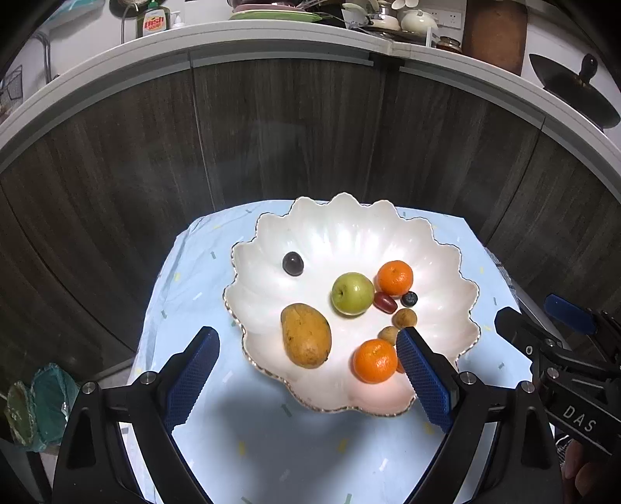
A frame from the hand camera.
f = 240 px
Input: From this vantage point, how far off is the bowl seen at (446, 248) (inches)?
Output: about 10.9 in
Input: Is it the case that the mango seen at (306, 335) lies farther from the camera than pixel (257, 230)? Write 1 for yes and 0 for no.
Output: 0
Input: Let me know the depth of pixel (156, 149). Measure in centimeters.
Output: about 29.7 cm
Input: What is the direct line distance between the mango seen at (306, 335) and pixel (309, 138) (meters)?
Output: about 0.415 m
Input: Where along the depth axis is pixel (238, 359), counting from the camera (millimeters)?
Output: about 235 mm
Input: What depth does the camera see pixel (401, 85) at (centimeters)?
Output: about 40.8 cm
